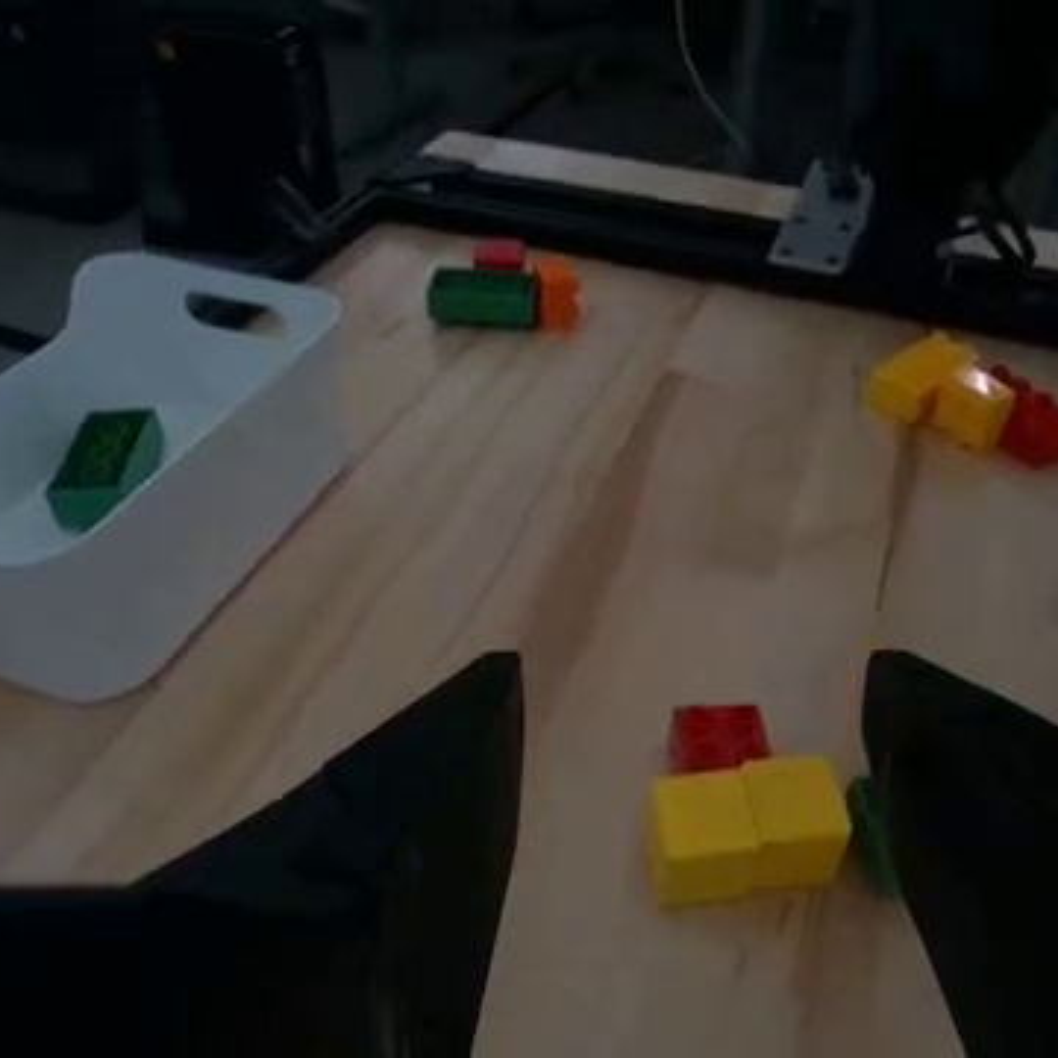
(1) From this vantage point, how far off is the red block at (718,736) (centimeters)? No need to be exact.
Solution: Approximately 33 centimeters.
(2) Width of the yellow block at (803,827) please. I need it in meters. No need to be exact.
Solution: Approximately 0.03 meters.
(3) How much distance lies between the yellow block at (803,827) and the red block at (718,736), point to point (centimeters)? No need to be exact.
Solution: Approximately 5 centimeters.
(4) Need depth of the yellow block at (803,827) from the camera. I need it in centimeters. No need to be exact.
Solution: Approximately 30 centimeters.
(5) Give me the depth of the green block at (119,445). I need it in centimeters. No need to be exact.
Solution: Approximately 44 centimeters.
